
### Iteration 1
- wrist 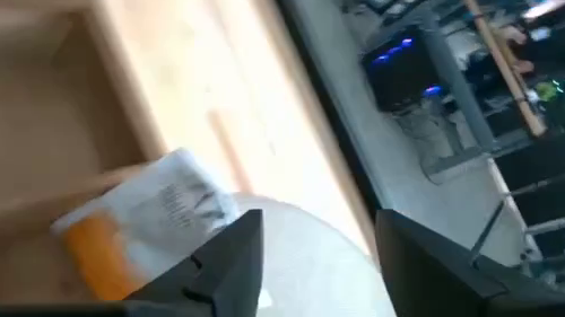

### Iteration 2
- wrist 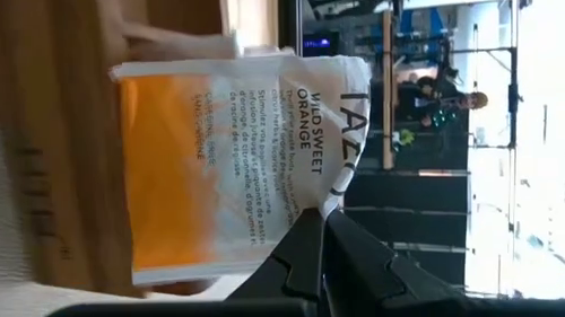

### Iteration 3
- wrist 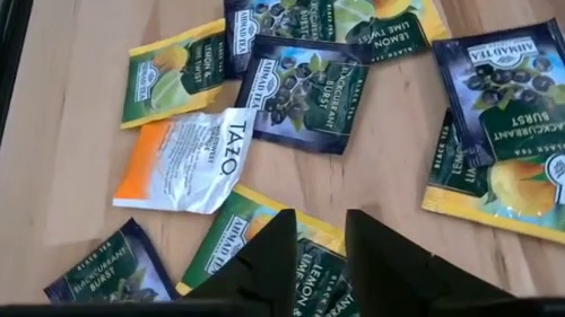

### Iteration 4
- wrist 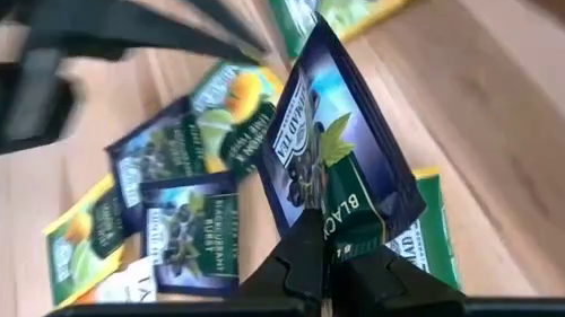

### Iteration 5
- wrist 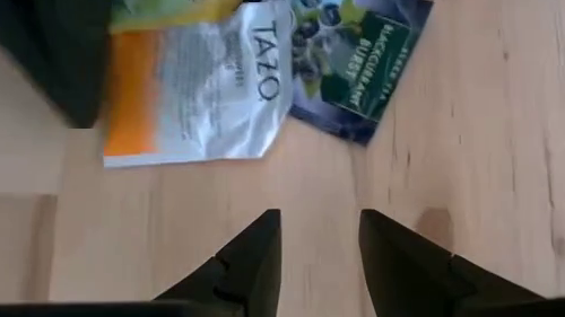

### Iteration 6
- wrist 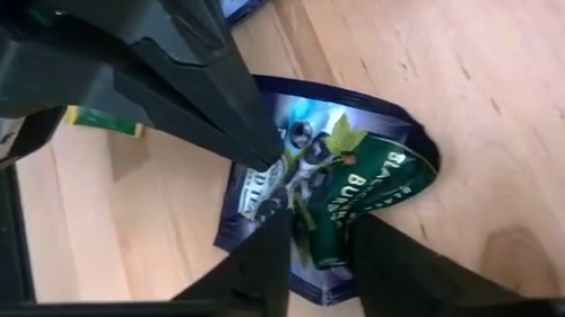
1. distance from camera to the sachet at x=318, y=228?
0.102m
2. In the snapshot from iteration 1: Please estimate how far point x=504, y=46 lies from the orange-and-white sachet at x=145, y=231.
2.848m
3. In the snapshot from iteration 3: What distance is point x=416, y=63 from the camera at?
0.207m
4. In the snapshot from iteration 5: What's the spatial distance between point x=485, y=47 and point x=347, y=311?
0.126m
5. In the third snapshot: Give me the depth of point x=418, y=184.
0.183m
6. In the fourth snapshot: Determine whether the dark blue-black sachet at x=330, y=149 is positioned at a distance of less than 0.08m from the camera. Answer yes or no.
no
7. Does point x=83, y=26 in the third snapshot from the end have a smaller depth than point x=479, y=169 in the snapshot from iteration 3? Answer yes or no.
yes
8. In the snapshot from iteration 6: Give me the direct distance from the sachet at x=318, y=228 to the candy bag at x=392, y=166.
0.027m
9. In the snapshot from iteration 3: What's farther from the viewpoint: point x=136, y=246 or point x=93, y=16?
point x=93, y=16
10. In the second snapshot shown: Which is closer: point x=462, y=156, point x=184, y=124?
point x=184, y=124
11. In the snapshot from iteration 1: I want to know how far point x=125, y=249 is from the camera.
0.131m
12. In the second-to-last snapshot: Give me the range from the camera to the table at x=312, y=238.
0.148m
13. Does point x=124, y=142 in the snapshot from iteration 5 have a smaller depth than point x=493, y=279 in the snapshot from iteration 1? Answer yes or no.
no
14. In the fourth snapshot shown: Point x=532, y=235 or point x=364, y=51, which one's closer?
point x=532, y=235
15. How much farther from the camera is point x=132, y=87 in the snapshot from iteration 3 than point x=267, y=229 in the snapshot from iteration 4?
0.063m
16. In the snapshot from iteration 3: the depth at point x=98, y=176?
0.237m
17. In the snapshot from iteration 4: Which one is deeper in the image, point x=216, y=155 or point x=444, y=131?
point x=216, y=155
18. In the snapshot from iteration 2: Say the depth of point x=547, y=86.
3.074m
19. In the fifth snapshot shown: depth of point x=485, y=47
0.156m
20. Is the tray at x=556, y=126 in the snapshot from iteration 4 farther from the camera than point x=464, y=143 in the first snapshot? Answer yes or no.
no
